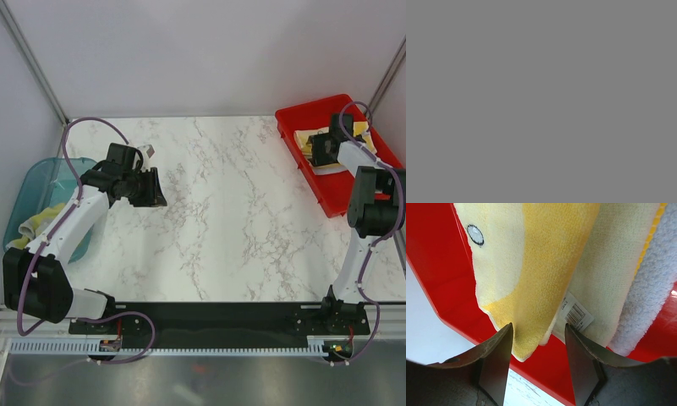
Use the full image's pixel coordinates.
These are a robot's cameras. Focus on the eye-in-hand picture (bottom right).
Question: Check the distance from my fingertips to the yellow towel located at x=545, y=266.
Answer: 64 millimeters.

